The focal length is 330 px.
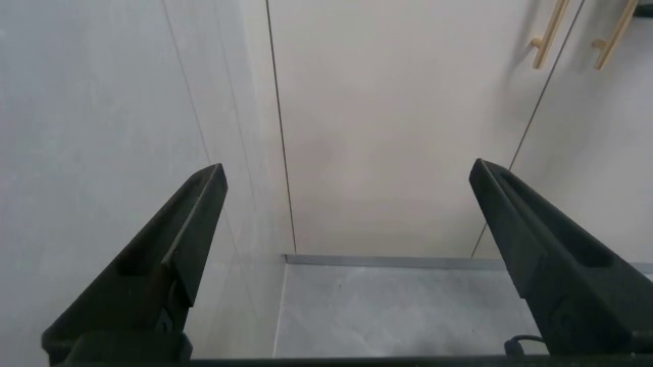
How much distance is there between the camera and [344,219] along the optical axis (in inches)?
29.98

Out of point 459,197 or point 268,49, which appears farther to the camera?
point 459,197

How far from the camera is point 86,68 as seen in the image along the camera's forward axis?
20.4 centimetres

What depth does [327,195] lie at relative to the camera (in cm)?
71.2

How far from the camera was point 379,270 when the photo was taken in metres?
0.861

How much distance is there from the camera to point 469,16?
0.482 meters

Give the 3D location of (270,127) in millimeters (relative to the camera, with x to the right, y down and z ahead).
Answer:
(-102, -110, 609)

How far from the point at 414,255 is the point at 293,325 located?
34.3 centimetres

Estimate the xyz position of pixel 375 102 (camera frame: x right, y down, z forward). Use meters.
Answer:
(0.085, -0.148, 0.572)

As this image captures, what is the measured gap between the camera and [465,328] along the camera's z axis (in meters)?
0.746

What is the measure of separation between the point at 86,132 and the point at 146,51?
0.098 m

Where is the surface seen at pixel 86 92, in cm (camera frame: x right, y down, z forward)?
(-15.0, -6.0, 20.4)

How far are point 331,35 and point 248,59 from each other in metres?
0.135

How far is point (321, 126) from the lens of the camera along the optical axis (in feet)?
1.986

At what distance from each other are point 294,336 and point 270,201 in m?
0.309

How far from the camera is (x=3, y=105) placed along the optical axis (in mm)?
155

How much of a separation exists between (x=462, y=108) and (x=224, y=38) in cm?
40.0

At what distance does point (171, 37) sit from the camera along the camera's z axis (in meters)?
0.304

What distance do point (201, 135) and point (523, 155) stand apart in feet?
1.926

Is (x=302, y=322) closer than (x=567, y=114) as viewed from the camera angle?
No

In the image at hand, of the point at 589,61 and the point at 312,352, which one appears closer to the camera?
the point at 589,61
